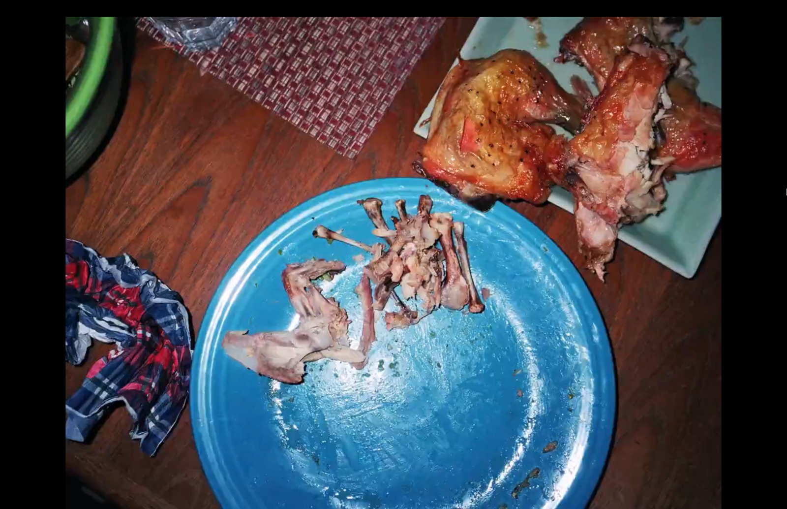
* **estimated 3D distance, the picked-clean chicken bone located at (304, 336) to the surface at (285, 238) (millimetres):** 68
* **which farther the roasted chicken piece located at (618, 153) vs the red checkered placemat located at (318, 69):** red checkered placemat
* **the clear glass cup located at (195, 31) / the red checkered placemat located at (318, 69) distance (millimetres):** 91
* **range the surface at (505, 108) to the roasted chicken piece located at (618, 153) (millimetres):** 75
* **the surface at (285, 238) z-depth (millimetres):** 421
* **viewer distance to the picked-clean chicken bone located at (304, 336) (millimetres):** 402
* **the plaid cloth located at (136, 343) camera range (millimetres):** 409
